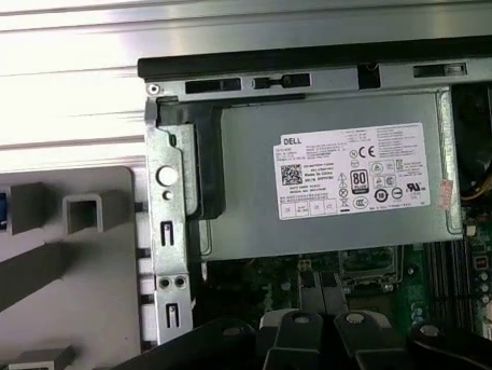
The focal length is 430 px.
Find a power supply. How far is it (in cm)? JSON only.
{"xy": [339, 179], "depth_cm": 21.6}
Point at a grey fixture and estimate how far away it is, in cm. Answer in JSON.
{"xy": [76, 284], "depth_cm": 35.8}
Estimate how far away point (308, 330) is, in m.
0.107
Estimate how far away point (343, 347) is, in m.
0.102
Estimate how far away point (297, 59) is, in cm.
20.7
